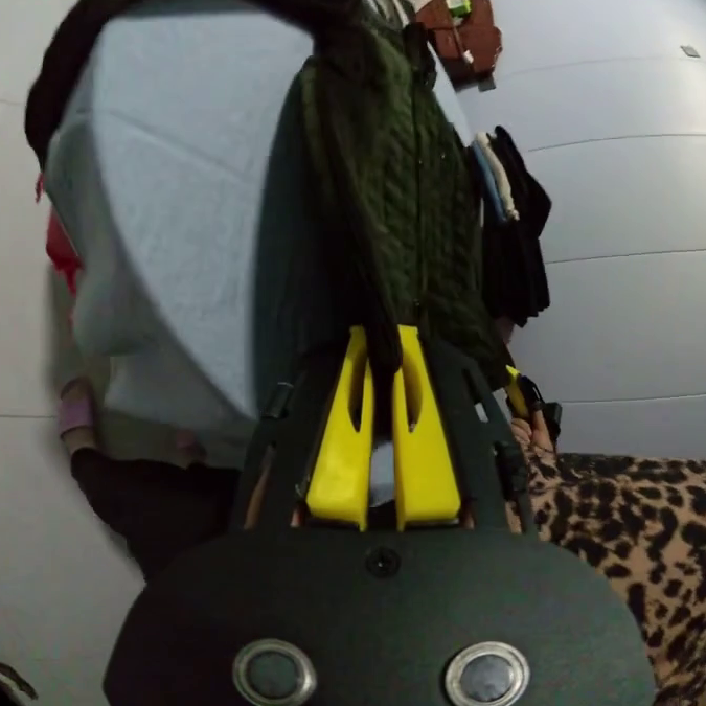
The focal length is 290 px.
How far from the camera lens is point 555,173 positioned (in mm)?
946

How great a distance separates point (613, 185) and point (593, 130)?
30.4 centimetres

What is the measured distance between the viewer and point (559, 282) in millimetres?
1003

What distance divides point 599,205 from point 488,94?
86.2 centimetres

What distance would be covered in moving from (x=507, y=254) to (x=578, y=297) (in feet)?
1.590

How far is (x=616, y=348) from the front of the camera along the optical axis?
2.837 feet

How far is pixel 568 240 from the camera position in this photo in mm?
956

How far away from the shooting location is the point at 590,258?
2.972ft

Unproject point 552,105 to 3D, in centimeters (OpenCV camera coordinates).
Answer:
(93.3, -119.0, 88.0)

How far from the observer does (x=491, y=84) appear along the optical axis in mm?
1054

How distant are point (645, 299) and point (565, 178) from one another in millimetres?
626

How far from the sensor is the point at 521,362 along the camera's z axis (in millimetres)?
1129

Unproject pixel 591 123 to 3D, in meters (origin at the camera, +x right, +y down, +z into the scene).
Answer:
(1.056, -1.032, 0.784)

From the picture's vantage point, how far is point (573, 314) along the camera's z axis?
3.197 ft

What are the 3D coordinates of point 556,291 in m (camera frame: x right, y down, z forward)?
(0.837, -0.247, 1.013)

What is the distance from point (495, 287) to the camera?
31.39 inches

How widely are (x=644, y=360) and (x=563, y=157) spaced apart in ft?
3.110

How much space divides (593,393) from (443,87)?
129.6 cm
